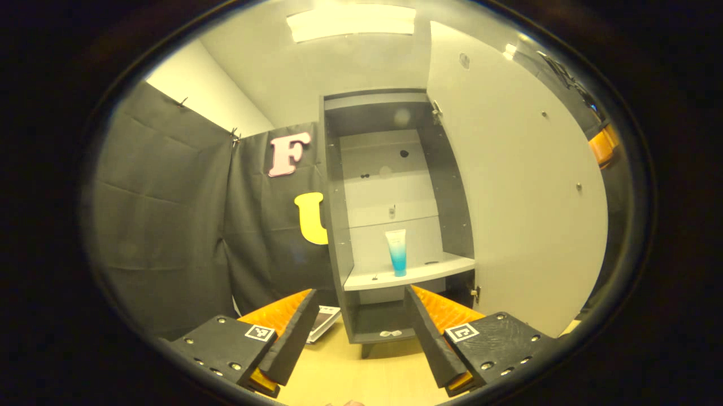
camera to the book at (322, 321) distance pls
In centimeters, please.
56.2

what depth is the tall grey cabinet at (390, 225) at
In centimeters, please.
71.0

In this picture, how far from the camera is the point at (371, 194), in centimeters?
74.3

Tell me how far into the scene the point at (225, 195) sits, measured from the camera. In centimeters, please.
102.2

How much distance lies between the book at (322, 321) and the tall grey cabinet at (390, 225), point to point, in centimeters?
52.5

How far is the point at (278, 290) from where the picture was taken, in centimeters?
87.4

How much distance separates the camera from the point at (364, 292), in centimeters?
64.7

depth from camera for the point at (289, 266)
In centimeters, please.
91.3

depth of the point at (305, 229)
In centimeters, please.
96.1

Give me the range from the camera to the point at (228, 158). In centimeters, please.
110.3

